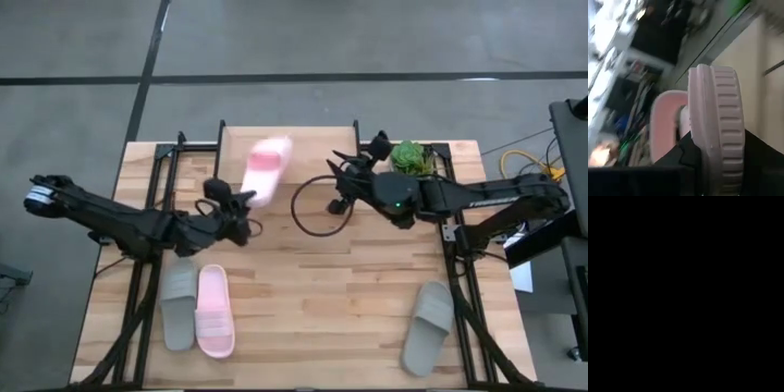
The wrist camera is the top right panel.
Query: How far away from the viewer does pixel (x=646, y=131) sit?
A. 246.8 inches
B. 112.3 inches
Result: B
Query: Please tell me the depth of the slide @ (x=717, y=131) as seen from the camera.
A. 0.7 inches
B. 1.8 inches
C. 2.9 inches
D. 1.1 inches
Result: C
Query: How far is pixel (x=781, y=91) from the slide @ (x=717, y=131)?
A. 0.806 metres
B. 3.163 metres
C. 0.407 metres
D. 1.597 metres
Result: C
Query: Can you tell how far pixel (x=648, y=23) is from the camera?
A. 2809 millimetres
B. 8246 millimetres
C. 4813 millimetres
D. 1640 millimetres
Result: C
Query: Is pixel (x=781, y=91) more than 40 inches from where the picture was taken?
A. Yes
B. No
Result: B
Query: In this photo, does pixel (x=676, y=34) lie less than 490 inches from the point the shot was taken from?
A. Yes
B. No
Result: A
